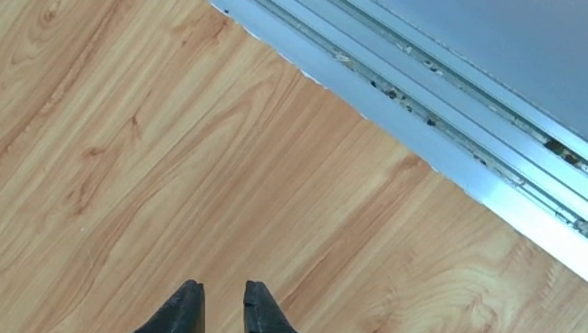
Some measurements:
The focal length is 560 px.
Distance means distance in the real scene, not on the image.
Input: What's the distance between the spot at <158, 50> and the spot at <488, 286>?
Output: 276 mm
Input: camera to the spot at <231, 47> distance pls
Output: 402 mm
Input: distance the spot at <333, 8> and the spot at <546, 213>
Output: 211 mm
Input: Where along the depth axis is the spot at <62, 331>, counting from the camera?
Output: 385 mm
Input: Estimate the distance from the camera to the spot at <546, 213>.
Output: 351 mm
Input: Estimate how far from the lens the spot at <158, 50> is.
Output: 415 mm
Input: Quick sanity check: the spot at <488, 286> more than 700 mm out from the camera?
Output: no
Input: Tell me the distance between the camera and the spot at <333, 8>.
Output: 439 mm
